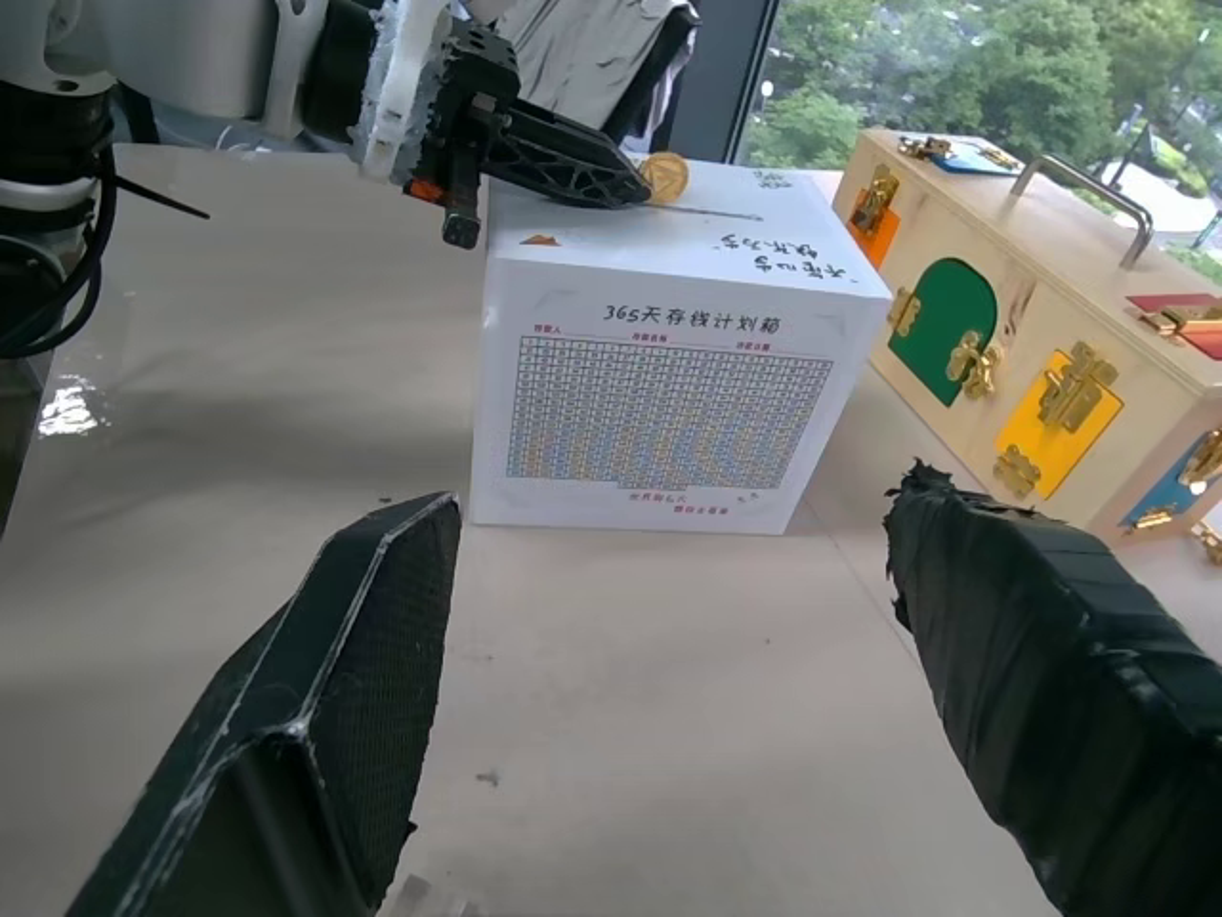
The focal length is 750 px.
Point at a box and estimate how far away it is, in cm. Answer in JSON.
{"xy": [661, 400], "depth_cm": 32.1}
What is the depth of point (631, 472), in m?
0.345
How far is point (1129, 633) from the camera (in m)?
0.064
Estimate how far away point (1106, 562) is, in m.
0.073
